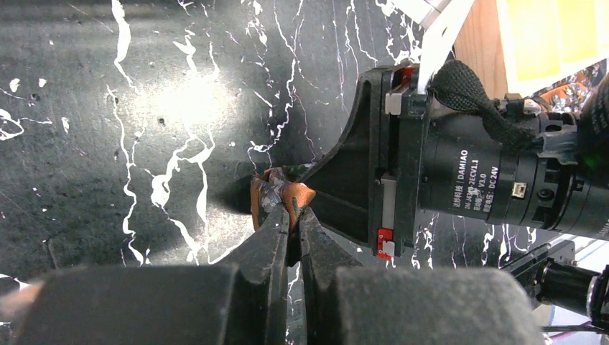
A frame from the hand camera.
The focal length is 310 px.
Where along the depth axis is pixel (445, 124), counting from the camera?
150 millimeters
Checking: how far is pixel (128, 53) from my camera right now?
187 millimeters
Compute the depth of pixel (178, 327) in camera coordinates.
30 millimeters
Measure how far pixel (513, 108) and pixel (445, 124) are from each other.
30 millimeters
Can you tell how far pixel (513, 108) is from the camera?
142 millimeters
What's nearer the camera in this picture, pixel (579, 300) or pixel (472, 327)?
Pixel (472, 327)
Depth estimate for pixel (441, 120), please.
152 millimeters
